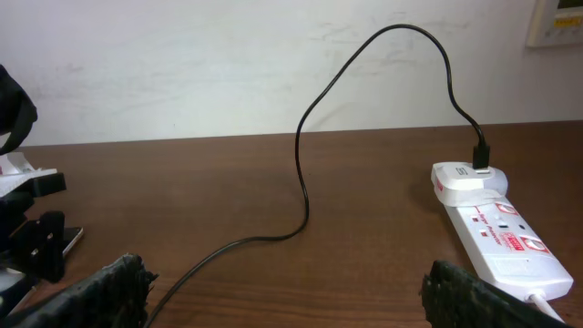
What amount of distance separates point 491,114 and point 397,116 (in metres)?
0.17

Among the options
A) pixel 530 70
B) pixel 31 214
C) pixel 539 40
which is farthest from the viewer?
pixel 530 70

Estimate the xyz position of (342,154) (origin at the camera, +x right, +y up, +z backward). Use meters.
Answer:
(0.096, 0.015, -0.524)

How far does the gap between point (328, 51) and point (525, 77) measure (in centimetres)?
35.5

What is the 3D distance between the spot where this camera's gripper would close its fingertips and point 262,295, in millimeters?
214

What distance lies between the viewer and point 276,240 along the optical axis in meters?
0.35

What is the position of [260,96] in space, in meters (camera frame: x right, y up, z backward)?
(-0.058, 0.136, -0.601)

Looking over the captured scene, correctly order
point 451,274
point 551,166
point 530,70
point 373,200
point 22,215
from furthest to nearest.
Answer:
point 530,70 → point 551,166 → point 373,200 → point 22,215 → point 451,274

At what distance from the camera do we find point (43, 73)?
633 millimetres

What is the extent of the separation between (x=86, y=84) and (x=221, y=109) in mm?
300

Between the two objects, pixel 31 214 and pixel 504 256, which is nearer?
pixel 504 256

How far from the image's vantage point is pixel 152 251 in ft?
1.16

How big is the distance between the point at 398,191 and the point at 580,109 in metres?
0.43

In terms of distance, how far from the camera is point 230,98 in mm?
612

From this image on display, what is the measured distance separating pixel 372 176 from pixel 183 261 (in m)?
0.29

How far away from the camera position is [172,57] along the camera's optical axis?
58.5 centimetres

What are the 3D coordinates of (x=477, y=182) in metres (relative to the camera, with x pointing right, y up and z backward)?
(0.206, -0.022, -0.320)

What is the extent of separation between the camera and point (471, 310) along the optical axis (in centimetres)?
7.2

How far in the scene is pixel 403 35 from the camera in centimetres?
51.8

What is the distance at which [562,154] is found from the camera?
17.80 inches

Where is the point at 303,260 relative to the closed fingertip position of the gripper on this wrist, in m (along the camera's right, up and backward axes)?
(0.016, -0.070, -0.225)

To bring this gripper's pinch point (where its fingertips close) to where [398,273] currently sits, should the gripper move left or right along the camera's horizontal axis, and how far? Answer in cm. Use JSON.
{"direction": "right", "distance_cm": 10.9}

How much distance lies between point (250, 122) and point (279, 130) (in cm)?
6.5

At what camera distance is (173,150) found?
614 mm

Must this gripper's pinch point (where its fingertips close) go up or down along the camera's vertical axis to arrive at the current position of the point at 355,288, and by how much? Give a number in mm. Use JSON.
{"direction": "down", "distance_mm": 85}

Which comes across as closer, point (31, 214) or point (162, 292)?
point (162, 292)

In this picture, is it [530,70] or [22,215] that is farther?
[530,70]
